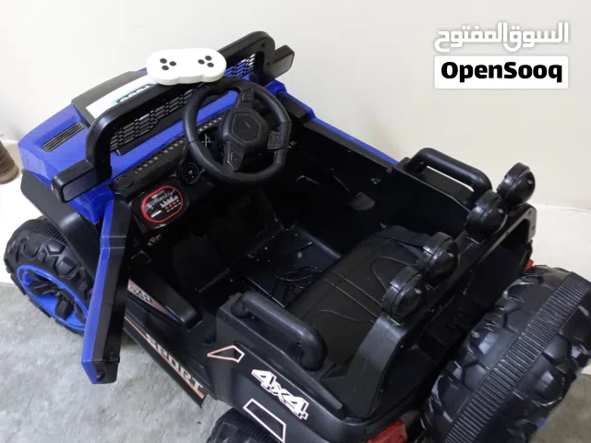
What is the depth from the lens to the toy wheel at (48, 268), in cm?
142.3
